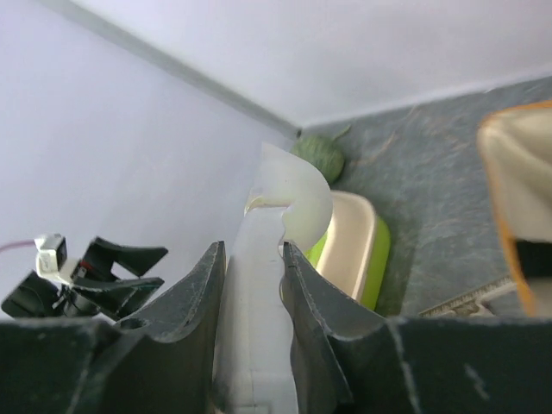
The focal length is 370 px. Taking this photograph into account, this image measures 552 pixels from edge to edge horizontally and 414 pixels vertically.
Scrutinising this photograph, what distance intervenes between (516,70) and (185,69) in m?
0.701

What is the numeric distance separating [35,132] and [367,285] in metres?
0.741

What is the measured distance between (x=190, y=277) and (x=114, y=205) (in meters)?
0.840

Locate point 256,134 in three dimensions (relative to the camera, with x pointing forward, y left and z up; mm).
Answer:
(1050, 56, 203)

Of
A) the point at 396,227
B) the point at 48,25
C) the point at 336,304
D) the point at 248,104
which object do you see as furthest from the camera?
the point at 248,104

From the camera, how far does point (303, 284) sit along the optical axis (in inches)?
3.92

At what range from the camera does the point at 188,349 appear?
6.3cm

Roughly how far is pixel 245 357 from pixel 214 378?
0.79 inches

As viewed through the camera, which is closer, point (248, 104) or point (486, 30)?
point (486, 30)

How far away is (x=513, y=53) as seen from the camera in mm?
554

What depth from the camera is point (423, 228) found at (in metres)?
0.629

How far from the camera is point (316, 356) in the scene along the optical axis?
2.51 inches

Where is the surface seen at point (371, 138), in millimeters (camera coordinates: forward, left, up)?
(814, -206, 149)

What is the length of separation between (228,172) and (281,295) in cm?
91.0

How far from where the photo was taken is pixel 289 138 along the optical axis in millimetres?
1106

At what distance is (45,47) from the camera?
76.8 cm

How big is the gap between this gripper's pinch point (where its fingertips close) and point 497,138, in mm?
259

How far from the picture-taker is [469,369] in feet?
0.106

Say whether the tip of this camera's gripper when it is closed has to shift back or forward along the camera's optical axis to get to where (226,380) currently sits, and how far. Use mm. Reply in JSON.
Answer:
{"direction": "back", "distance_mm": 36}

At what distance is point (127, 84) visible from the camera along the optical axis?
86.0 centimetres

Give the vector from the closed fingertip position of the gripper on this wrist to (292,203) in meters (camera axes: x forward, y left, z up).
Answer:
(0.042, -0.017, 0.019)

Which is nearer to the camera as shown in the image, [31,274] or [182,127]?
[31,274]

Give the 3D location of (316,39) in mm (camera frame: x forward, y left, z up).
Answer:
(674, -72, 303)

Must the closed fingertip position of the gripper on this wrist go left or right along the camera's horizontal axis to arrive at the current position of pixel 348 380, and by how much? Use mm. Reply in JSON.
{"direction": "right", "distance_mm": 19}

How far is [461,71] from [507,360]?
69.9 cm

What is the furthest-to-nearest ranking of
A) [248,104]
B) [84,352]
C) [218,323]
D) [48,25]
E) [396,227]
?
1. [248,104]
2. [48,25]
3. [396,227]
4. [218,323]
5. [84,352]

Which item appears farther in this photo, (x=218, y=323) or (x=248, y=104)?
(x=248, y=104)
